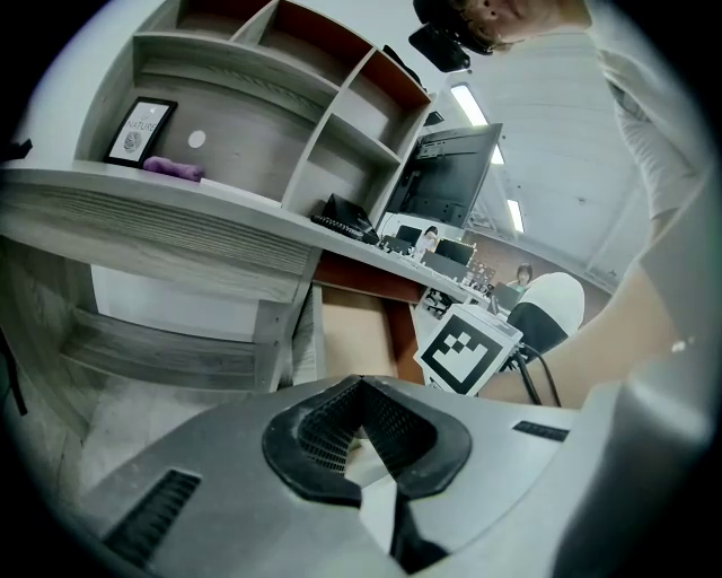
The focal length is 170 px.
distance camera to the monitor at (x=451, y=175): 31.3 in
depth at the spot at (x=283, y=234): 4.1 in
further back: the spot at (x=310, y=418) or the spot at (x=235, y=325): The spot at (x=235, y=325)
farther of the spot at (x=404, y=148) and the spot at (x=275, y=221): The spot at (x=404, y=148)
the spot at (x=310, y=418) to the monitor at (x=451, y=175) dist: 45.0 in
